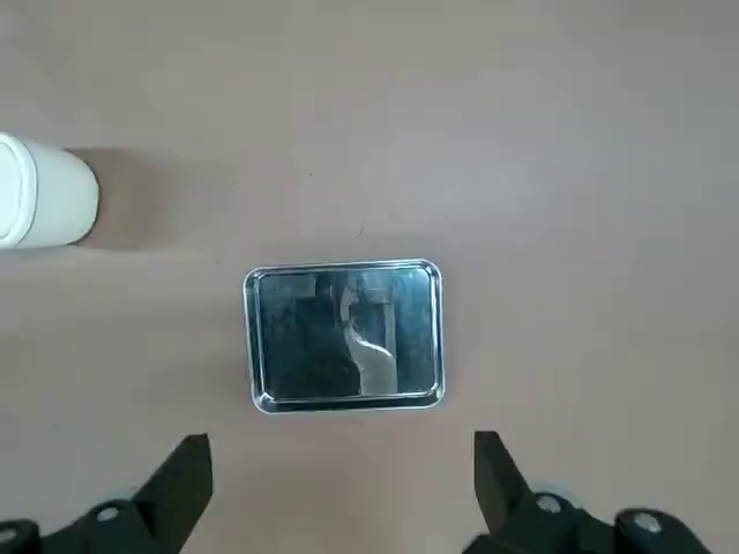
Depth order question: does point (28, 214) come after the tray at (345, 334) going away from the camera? no
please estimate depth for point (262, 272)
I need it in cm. 60.9 cm
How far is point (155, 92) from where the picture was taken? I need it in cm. 59.7 cm
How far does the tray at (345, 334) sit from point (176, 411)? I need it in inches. 10.7 in
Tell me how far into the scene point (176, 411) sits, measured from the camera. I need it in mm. 638 mm
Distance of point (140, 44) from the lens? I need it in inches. 23.3 in
